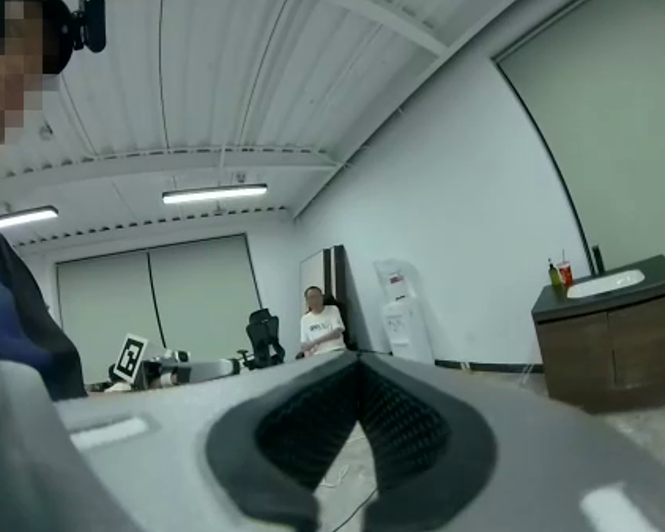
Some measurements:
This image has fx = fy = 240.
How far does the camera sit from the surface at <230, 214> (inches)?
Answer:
158.7 inches
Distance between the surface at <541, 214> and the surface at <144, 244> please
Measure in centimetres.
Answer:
490.6 centimetres
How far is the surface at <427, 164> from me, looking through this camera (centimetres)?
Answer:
191.1 centimetres
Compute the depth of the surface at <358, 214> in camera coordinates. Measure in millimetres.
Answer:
2934 millimetres
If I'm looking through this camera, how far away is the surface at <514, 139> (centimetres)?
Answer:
123.0 centimetres
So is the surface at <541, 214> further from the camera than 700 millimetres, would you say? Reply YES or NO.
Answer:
YES
